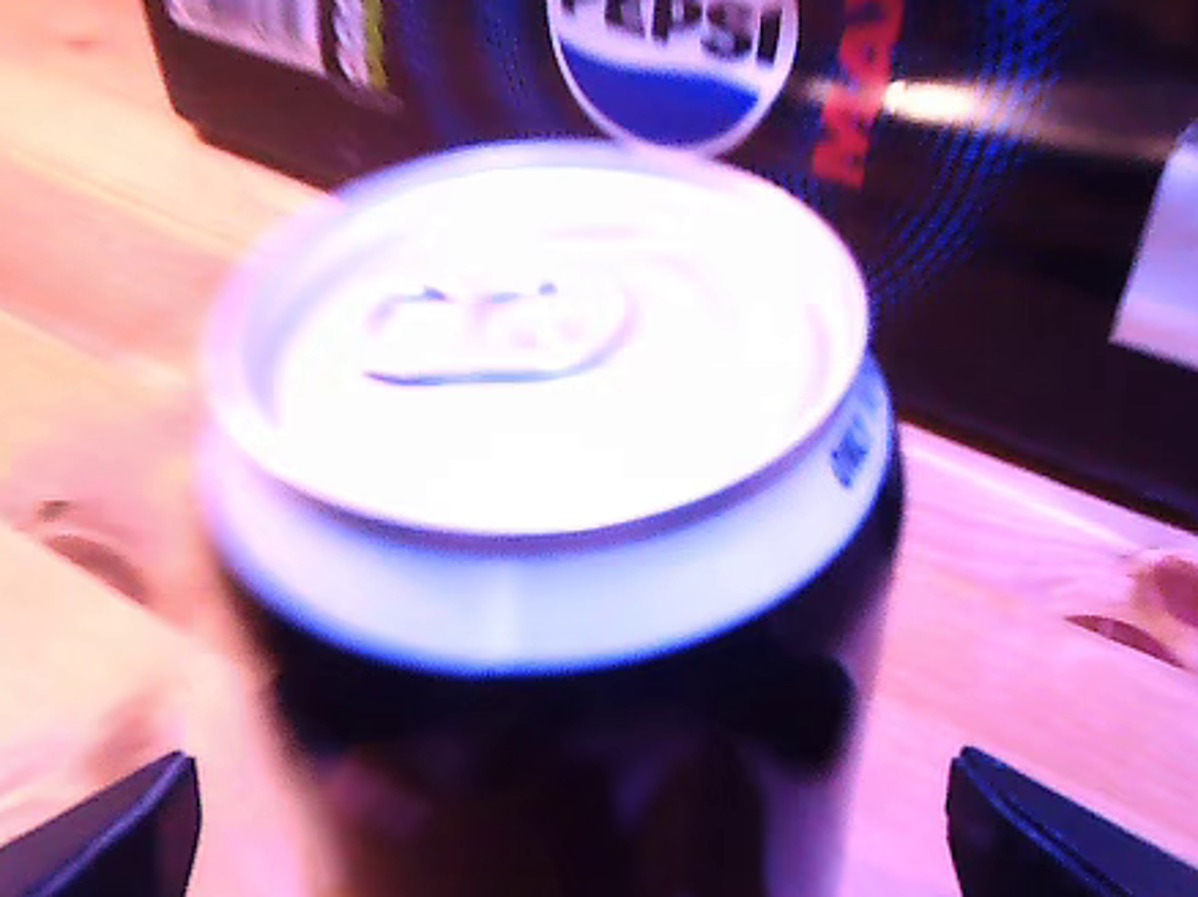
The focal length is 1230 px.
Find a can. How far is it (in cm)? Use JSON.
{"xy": [551, 474], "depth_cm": 8.8}
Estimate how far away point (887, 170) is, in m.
0.233
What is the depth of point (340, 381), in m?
0.099
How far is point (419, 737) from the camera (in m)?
0.094
